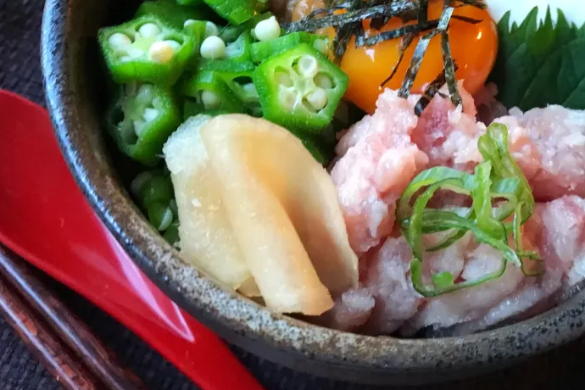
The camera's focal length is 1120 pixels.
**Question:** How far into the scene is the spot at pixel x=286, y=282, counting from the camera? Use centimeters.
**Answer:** About 22.0 cm

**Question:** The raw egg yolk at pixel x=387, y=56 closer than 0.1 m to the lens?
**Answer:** Nope

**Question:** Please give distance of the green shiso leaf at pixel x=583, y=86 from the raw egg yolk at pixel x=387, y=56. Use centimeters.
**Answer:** About 4.8 cm

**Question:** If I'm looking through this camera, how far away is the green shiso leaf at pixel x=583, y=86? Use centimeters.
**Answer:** About 27.1 cm

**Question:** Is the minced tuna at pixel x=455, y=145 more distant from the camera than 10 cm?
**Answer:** Yep

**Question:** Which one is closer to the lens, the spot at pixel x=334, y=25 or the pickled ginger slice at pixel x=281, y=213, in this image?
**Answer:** The pickled ginger slice at pixel x=281, y=213

